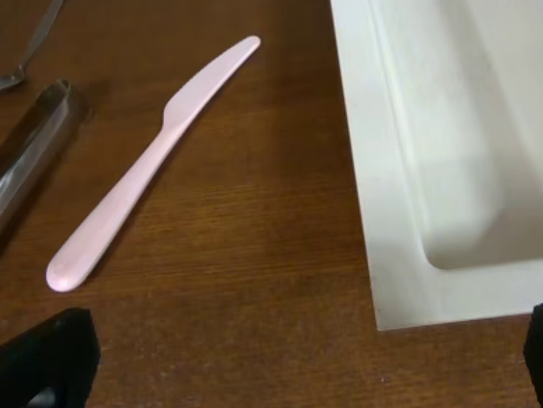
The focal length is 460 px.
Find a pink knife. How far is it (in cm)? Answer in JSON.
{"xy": [81, 251], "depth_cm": 21.8}
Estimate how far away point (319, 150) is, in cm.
23.2
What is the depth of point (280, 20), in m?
0.287
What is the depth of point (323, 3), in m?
0.290
